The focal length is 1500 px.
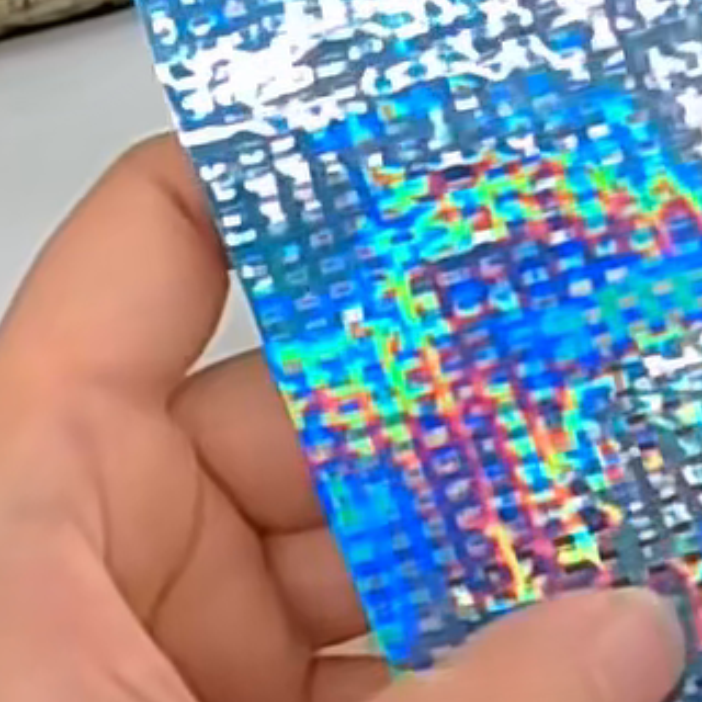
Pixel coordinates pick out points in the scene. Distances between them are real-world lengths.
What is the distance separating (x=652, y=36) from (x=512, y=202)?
0.024m

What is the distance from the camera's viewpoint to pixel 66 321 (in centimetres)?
15.7

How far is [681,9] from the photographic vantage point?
16.3cm

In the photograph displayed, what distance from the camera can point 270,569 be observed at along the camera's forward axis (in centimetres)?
17.7

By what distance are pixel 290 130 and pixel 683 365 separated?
0.161ft

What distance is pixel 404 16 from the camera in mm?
163

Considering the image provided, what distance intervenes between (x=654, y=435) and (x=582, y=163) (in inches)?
1.18

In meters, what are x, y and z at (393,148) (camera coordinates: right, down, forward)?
(0.005, -0.022, 0.163)

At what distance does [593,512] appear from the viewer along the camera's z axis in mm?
161

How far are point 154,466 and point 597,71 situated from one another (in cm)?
6.4

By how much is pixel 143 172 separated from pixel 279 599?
0.052m

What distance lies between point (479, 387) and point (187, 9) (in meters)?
0.052

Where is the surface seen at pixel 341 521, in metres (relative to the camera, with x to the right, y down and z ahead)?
(-0.001, 0.018, 0.161)

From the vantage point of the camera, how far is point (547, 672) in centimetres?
14.3

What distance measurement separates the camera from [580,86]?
0.163 m

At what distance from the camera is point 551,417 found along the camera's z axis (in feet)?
0.533

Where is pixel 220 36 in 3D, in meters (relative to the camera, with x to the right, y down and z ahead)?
(-0.014, -0.034, 0.161)

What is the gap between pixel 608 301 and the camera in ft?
0.533
